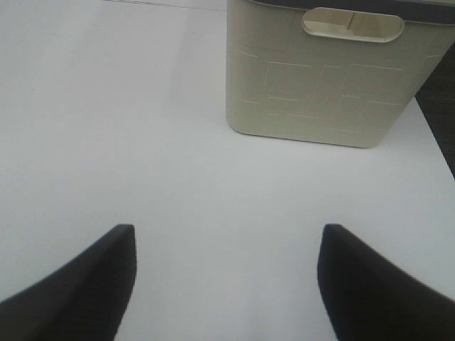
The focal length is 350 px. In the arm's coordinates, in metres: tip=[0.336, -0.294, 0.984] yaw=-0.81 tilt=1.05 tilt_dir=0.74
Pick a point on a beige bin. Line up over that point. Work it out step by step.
Beige bin: pixel (323, 79)
Where the gripper would land: below the image
Offset right in the image ≈ 0.109 m
Offset up in the image ≈ 0.250 m
Image right, in the arm's axes = (cos(yaw), sin(yaw)) = (cos(-0.81), sin(-0.81)) = (0.689, -0.724)
Image up, in the arm's axes = (-sin(yaw), cos(yaw)) = (0.724, 0.689)
Move = offset right × image right + offset up × image up = 0.109 × (0.689, -0.724) + 0.250 × (0.724, 0.689) = (0.256, 0.093) m
Target = tip + move = (0.336, -0.294) + (0.256, 0.093) = (0.592, -0.201) m
Distance to move = √(0.256² + 0.093²) = 0.272 m
Lined up already (within 0.02 m)? 0.272 ≥ 0.02, so no
